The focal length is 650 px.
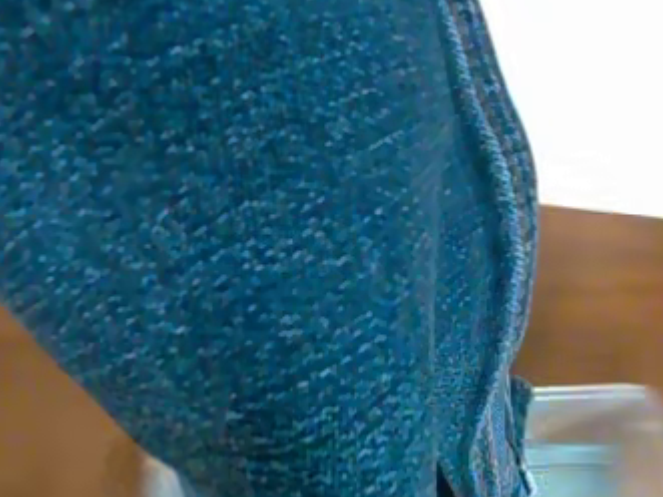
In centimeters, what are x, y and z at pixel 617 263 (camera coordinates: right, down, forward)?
(34.3, 1.8, 76.3)

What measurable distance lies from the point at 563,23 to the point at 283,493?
47.5 cm

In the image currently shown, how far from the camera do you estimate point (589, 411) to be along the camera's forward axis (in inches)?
19.31

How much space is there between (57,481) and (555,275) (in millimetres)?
525

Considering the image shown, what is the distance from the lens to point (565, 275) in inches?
28.20

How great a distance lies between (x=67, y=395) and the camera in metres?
0.453

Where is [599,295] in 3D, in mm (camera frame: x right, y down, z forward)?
(306, 54, 727)

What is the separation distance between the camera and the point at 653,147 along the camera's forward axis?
25.96 inches

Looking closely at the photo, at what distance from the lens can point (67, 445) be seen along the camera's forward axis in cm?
44.0

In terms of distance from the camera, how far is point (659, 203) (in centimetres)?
80.3

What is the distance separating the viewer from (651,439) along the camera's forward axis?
49.1 cm

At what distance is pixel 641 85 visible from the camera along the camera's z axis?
55.1 cm

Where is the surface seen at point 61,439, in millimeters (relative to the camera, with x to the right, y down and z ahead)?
(-181, 128, 440)

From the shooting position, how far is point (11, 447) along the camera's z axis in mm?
426

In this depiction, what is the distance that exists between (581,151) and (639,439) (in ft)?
0.954
